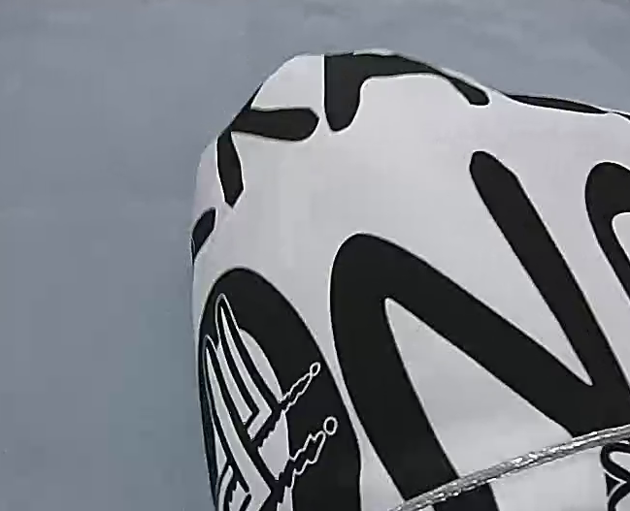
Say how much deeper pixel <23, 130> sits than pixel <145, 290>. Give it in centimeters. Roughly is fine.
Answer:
around 7 centimeters
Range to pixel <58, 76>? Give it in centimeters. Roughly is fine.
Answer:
around 36 centimeters
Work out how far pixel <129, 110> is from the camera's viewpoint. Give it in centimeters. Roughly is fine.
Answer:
around 34 centimeters
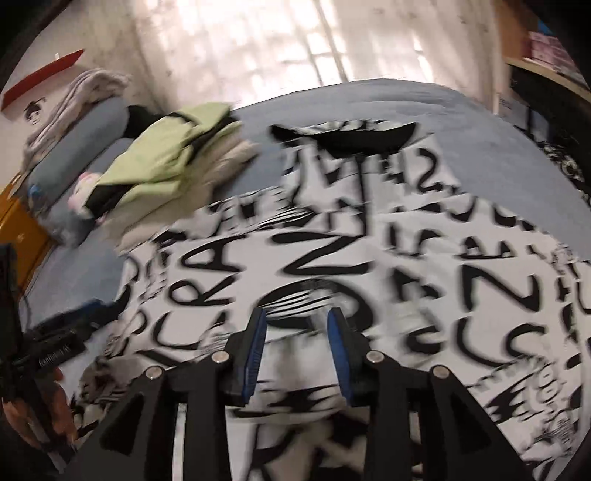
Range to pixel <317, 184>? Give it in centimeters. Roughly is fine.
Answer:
around 31 centimeters
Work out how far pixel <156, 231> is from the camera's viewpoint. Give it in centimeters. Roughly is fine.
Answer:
around 34 centimeters
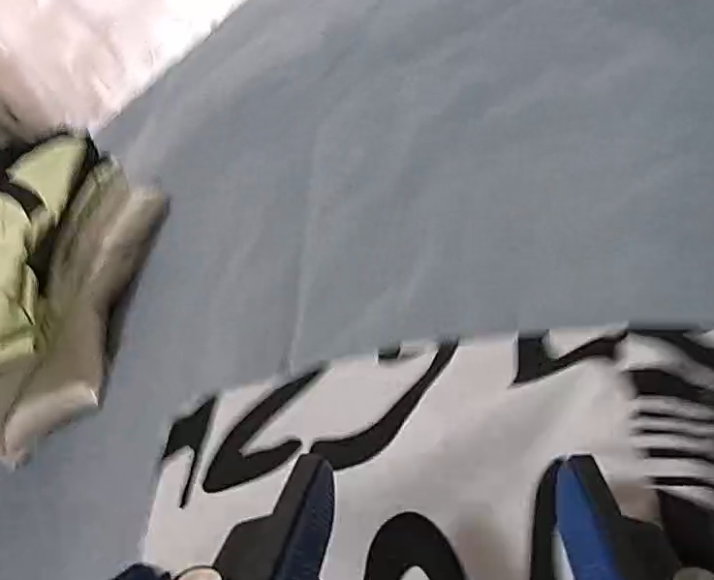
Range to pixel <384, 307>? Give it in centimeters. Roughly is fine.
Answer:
around 30 centimeters
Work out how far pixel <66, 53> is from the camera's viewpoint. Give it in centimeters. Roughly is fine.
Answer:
around 129 centimeters
